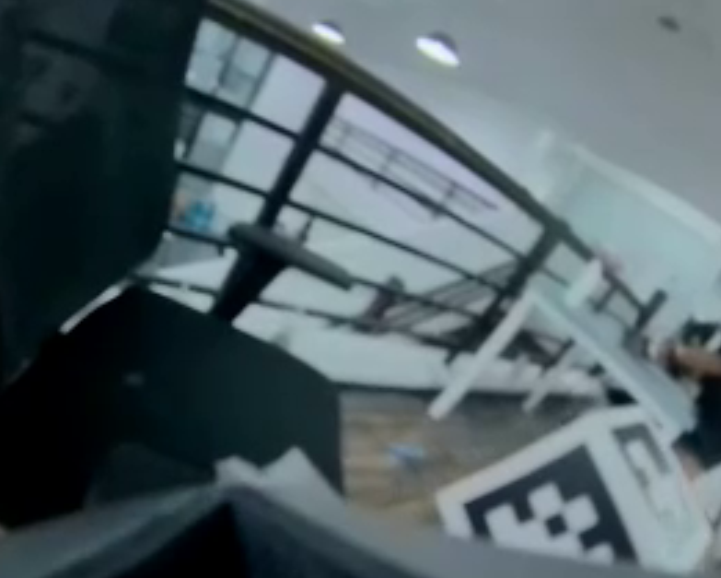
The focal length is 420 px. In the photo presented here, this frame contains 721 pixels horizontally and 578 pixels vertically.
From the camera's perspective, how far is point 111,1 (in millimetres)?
299

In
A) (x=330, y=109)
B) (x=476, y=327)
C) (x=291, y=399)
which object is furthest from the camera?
(x=476, y=327)

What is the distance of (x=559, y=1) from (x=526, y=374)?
3349 millimetres

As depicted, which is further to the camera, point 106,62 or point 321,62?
point 321,62

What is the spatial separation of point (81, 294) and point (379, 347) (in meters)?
1.640

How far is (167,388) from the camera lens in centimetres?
53.5

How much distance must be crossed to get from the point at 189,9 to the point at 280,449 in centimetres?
64.8

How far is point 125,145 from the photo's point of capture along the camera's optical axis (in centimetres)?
41.3

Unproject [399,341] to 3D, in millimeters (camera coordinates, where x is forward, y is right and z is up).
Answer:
(2070, 189, -251)

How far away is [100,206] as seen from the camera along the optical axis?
0.390m

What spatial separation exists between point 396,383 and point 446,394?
25.4 cm

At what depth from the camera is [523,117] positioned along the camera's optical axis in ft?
17.807

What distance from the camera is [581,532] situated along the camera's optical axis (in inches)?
5.10

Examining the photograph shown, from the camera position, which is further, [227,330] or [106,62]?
[227,330]

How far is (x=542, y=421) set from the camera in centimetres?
282.3

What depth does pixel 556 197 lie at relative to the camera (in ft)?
18.101

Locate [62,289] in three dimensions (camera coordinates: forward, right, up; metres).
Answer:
(0.351, -0.299, 0.000)

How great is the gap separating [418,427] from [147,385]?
1474mm

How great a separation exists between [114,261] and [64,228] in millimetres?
163

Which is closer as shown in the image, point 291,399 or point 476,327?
point 291,399

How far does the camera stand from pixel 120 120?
384 millimetres

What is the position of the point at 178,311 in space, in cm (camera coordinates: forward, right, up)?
(68.6, -31.7, -4.0)

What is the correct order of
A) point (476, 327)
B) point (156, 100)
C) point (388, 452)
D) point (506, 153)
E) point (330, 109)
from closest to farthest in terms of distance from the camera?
point (156, 100)
point (330, 109)
point (388, 452)
point (476, 327)
point (506, 153)
